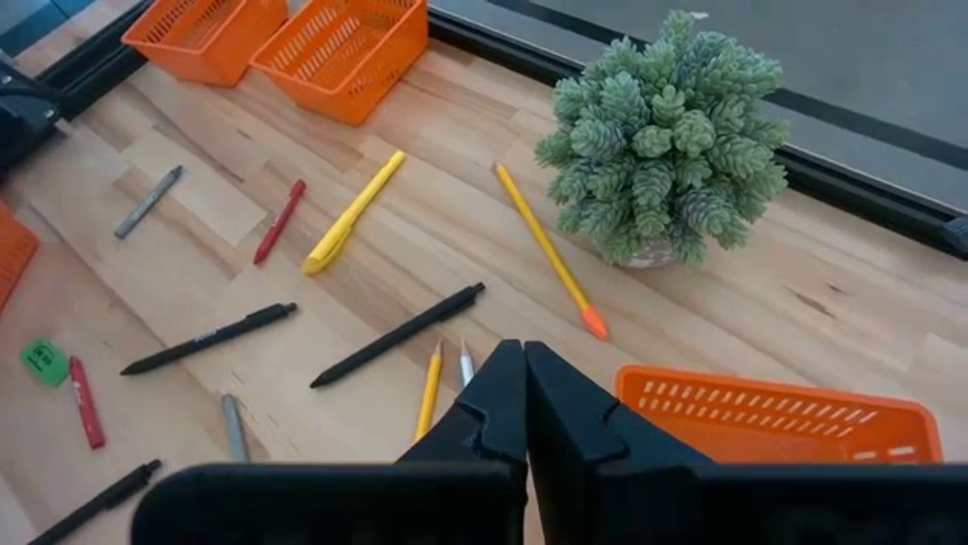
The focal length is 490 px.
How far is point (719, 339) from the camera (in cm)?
33.0
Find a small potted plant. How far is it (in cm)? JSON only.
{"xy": [663, 143], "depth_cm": 25.1}
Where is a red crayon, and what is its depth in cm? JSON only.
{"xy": [280, 221], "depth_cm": 42.7}
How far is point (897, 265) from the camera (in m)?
0.334
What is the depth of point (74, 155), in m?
0.519
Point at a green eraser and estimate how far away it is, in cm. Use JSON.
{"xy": [41, 356], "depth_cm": 40.1}
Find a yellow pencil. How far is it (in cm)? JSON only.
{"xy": [593, 320], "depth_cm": 34.3}
